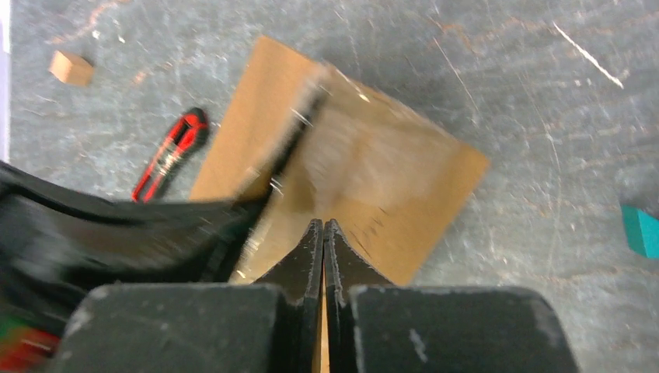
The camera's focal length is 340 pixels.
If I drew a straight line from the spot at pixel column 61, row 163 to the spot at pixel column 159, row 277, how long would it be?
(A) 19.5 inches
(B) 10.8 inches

A

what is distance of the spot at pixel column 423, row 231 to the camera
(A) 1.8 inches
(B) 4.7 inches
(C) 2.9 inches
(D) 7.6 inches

D

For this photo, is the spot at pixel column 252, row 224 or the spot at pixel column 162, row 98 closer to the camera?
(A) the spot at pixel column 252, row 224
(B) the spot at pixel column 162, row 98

A

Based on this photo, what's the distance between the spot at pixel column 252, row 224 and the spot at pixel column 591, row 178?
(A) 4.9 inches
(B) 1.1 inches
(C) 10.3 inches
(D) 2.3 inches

C

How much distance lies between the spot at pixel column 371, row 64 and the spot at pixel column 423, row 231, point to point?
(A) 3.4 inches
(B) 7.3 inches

B

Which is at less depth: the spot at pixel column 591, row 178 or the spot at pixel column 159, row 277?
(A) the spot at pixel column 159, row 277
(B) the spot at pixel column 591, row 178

A

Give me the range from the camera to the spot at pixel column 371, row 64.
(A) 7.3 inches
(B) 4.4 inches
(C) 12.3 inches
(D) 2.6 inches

C

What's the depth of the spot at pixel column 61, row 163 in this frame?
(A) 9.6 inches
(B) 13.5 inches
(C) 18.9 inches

C

